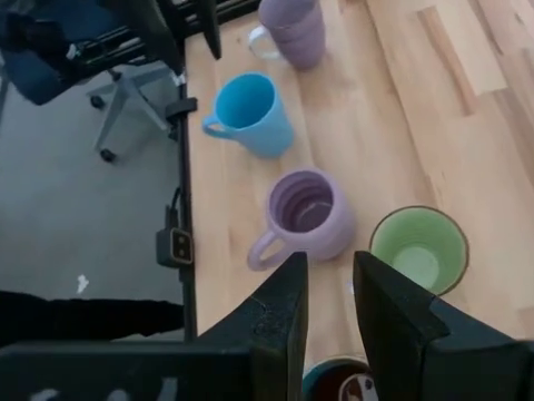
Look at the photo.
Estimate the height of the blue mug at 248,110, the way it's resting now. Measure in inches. 3.8
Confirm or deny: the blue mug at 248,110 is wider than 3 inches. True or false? True
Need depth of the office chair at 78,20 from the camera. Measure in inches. 53.8
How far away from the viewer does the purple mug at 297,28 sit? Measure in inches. 19.1
